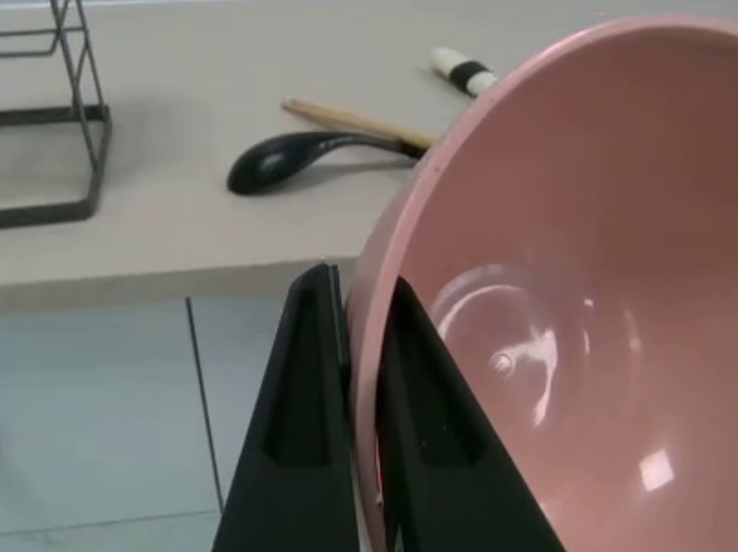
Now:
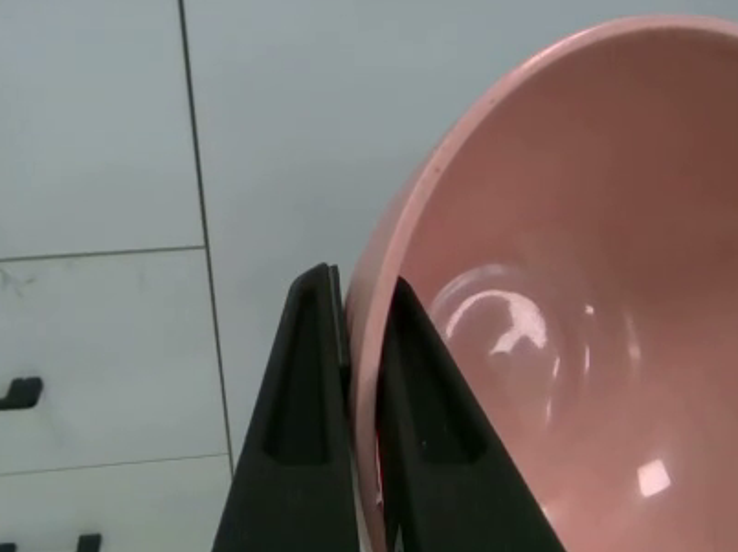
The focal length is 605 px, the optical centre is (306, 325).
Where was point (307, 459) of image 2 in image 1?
on the gripper
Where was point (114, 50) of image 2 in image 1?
[141, 411]
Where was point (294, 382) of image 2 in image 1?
on the gripper
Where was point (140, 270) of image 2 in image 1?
[162, 531]
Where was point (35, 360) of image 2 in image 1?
out of view
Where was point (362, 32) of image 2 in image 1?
hidden
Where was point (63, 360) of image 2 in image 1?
out of view
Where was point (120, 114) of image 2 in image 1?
[145, 445]
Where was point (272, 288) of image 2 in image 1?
hidden
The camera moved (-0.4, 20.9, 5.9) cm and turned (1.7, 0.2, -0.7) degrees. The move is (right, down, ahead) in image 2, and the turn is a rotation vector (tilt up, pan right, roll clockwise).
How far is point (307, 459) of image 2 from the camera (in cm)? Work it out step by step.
Match in image 1: it moves with the camera, so can't triangulate
Estimated depth ~ 7.8 cm
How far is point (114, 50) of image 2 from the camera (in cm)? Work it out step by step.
Match in image 1: (141, 411)
Lens distortion: small
Without the rotation = (141, 411) rotated by (-1.7, -0.2, 0.7) degrees = (137, 427)
Shift in y = 427 - 50 = 377 px
Pixels from centre = 427 - 325 = 102 px
Depth = (focal length * move down - pixels from centre * move ahead) / shift = (605 * 20.9 - 102 * 5.9) / 377 = (12644.5 - 601.8) / 377 = 12042.7 / 377 = 31.9 cm
